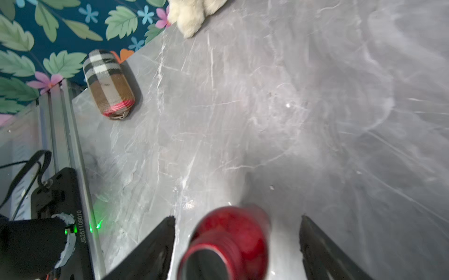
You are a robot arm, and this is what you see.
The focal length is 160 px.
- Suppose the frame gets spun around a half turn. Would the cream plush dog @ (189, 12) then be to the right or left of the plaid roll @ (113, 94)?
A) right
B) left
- B) left
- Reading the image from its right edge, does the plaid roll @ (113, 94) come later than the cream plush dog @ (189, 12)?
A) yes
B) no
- A) yes
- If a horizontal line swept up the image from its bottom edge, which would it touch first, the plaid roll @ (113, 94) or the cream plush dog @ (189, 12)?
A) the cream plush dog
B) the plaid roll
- B) the plaid roll
